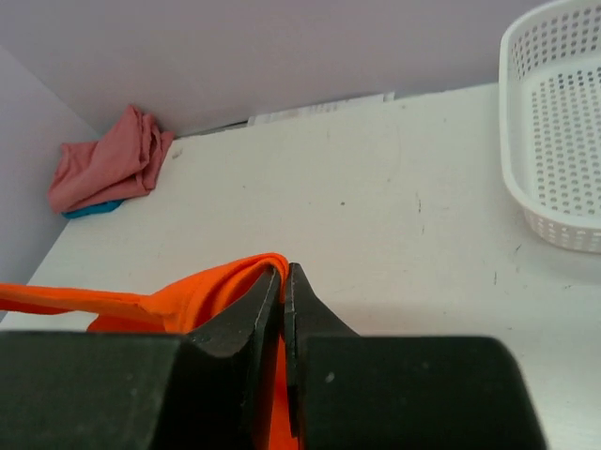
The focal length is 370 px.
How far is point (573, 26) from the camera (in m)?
0.473
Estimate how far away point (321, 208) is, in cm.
55.6
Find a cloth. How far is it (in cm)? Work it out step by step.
Location: (114, 168)
Edges: (49, 201), (168, 132)
Span in pixels = √((168 - 49)² + (201 - 132)²) = 138 px
Physical span ≈ 30.6 cm
Distance from the camera = focal length × physical span / span in pixels = 370 × 30.6 / 138 = 82.0 cm
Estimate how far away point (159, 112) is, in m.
0.866
